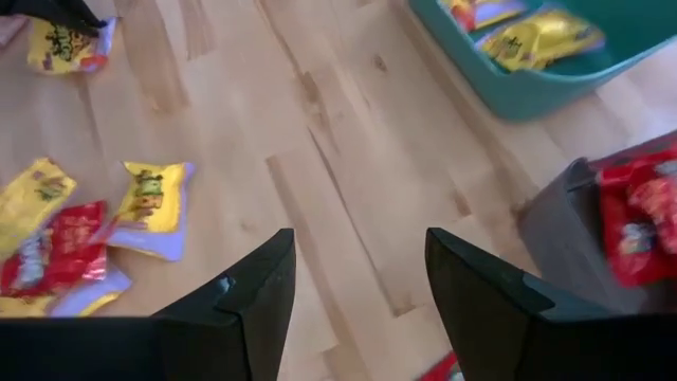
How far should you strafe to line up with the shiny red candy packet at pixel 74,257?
That's 20.1 cm left.
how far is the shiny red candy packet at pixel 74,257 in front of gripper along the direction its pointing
11.7 cm forward.
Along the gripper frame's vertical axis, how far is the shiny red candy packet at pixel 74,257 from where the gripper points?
Approximately 7.8 cm down.
